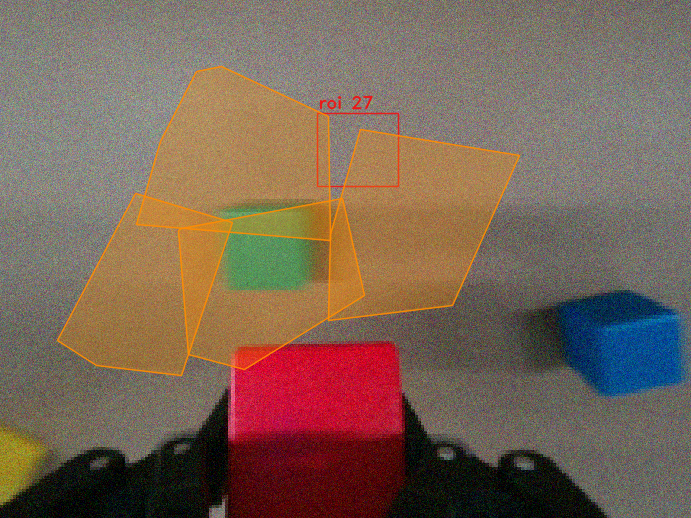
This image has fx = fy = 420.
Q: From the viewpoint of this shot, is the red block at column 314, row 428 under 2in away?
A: no
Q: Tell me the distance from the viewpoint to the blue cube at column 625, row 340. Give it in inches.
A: 9.8in
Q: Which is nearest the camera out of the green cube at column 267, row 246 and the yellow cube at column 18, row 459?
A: the green cube
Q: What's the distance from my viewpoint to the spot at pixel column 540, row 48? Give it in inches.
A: 10.2in
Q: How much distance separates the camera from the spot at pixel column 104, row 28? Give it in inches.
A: 10.2in
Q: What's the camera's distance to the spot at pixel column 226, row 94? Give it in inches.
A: 10.5in
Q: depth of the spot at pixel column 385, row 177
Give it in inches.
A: 10.9in
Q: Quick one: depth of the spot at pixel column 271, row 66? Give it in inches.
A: 10.4in
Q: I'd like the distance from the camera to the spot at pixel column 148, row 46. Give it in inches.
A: 10.3in
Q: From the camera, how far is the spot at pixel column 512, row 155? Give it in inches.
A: 10.7in
